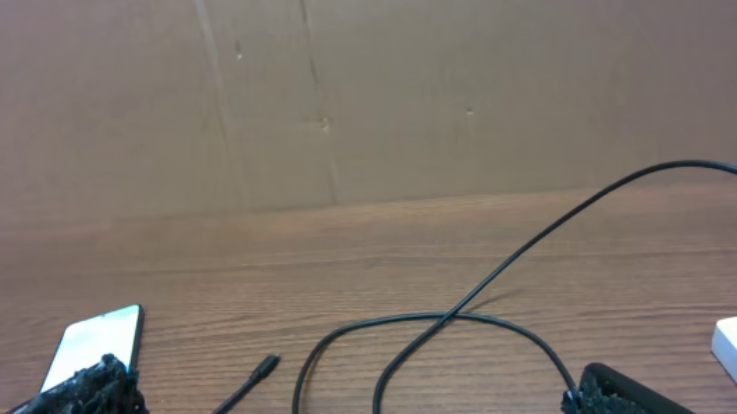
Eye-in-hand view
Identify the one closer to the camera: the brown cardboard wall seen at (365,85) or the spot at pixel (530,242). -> the spot at pixel (530,242)
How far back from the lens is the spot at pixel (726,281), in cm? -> 38.3 centimeters
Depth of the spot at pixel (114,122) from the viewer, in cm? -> 66.4 centimeters
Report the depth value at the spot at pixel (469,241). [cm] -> 50.7 centimeters
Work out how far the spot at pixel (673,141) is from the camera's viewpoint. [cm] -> 55.4 centimeters
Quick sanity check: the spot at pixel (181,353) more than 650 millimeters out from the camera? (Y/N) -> N
